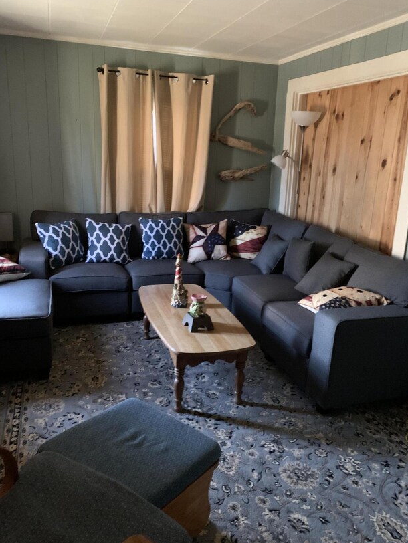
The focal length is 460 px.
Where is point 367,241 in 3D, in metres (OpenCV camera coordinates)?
(1.31, -0.24, 3.67)

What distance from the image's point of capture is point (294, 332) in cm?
282

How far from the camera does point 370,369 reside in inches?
102

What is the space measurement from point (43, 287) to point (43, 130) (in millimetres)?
1724

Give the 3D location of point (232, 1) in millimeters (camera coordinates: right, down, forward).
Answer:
(176, -1678, 2834)

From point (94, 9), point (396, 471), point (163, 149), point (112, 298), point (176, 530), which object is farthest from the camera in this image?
point (163, 149)

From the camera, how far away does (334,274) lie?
3.22 m

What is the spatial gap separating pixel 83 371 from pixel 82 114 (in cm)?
249

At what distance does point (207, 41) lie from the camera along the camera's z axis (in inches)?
158

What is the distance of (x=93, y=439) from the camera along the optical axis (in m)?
1.72

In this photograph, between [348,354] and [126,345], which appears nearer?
[348,354]

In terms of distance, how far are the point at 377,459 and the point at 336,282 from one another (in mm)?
1235

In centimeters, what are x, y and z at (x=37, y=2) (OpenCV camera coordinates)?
(-111, -180, 305)

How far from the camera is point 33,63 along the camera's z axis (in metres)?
4.04

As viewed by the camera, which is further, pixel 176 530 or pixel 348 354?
pixel 348 354

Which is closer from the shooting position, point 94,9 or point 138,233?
point 94,9

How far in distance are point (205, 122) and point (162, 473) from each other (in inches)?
144

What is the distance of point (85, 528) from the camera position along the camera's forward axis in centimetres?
129

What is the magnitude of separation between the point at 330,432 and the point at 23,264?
2.54 m

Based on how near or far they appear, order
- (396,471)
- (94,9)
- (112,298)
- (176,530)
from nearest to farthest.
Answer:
(176,530), (396,471), (94,9), (112,298)

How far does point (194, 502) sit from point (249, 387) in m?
1.27

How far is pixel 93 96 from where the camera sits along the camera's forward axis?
4276 millimetres

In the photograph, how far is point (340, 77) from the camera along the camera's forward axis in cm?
374
